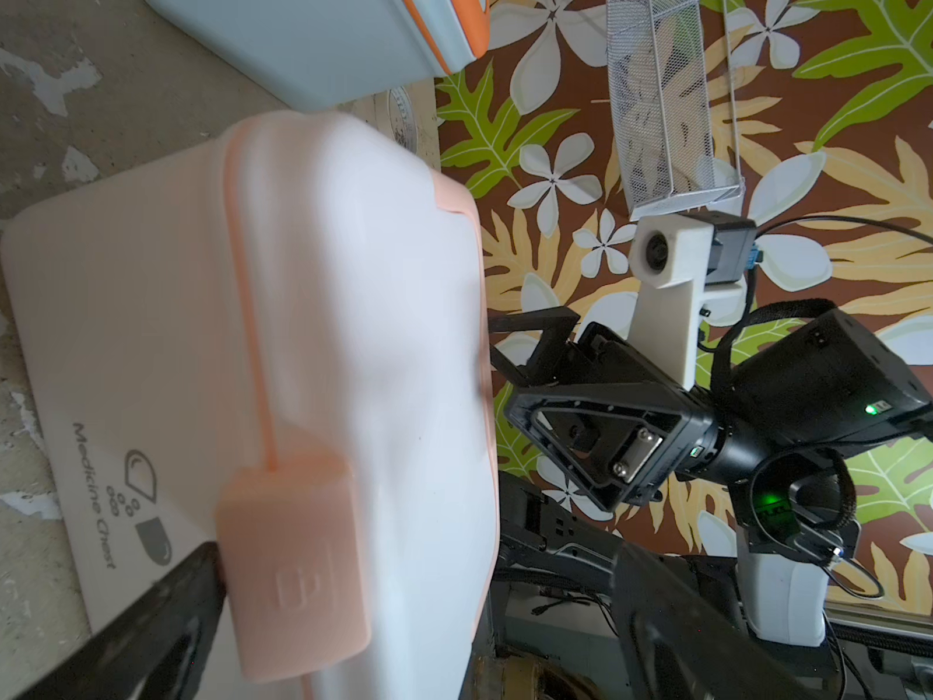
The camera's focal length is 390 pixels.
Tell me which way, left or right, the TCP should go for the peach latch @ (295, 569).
left
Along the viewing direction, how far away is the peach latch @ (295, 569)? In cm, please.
roughly 9cm
